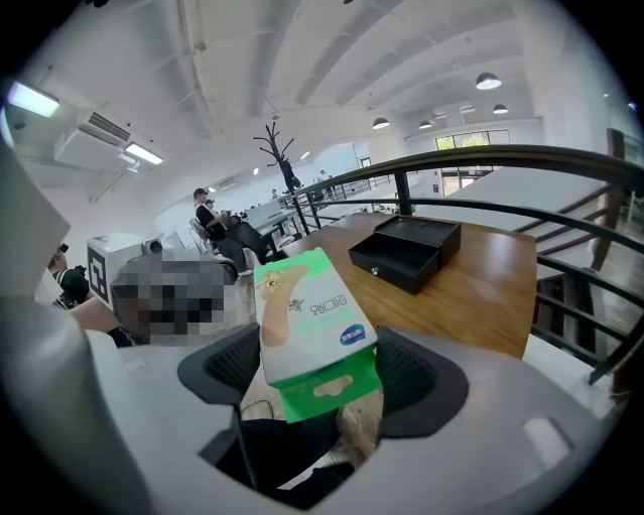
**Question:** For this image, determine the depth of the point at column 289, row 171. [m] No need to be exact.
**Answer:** 1.39 m

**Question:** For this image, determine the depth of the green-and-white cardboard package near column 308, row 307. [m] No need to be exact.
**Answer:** 0.09 m

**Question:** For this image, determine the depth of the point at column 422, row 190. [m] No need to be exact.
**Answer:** 5.30 m

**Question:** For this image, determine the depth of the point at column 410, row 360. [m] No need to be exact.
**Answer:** 0.05 m

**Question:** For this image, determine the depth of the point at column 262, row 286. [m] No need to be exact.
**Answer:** 0.11 m

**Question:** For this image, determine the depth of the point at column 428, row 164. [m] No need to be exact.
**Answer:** 0.54 m

